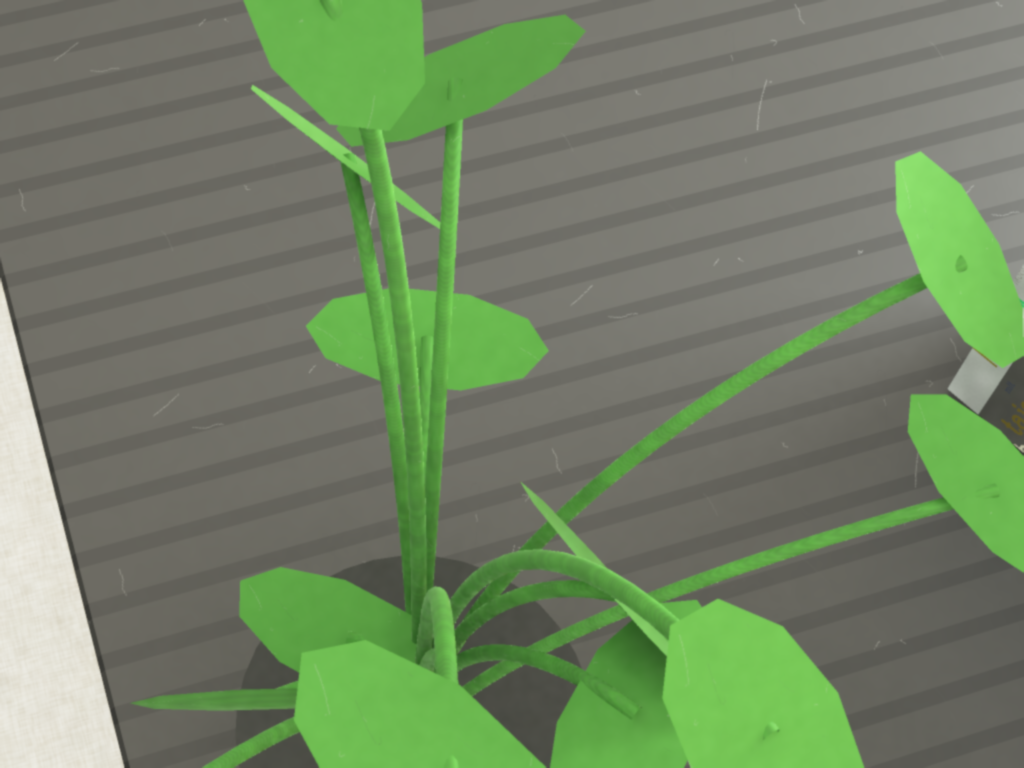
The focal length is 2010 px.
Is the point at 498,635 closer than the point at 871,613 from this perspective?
Yes

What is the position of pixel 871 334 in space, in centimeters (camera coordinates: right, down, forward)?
(13.9, -1.9, 77.6)

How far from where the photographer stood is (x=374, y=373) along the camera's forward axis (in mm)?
579

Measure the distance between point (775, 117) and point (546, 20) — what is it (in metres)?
0.364

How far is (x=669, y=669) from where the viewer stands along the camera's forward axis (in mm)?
312

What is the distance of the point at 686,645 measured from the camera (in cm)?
31.4

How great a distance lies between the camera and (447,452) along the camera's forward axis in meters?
0.743

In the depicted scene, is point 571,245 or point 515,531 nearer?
point 515,531

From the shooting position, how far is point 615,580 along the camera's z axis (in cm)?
35.9

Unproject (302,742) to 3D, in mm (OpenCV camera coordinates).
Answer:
(-62, 106, 594)

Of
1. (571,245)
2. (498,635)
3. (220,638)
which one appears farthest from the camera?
(571,245)

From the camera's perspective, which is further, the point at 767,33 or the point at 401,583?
the point at 767,33

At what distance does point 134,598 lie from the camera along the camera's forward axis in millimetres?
710

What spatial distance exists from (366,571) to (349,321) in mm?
84

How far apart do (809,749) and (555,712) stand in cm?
26.8

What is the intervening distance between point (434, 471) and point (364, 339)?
0.102m

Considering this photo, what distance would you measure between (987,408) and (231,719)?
0.992ft

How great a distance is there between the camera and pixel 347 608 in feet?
1.776

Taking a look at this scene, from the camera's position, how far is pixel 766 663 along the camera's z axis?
32.9 cm

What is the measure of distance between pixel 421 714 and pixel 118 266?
0.450 metres

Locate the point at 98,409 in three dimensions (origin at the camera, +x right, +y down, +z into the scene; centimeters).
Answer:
(-15.3, 0.9, 74.1)

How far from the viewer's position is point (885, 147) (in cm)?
81.4

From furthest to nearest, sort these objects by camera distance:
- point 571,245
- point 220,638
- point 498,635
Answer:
point 571,245 → point 220,638 → point 498,635
